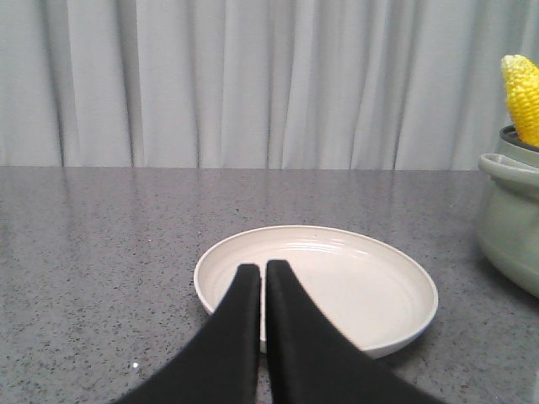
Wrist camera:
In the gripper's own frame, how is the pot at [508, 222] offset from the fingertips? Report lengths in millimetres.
The fingertips will meet the pot at [508, 222] after a gripper-frame move of 221 mm right, 95 mm down and 226 mm forward.
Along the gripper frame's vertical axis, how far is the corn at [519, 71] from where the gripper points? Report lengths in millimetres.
The up/down move of the end effector in its own frame that lines it up with the corn at [519, 71] is 29 mm up.
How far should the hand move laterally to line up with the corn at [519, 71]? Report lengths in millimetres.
That's 230 mm right.
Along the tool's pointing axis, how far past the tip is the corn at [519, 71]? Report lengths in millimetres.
About 272 mm.
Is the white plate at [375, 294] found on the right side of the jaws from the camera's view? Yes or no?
Yes.
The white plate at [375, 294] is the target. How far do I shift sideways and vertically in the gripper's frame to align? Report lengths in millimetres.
The gripper should go 103 mm right and 150 mm down.
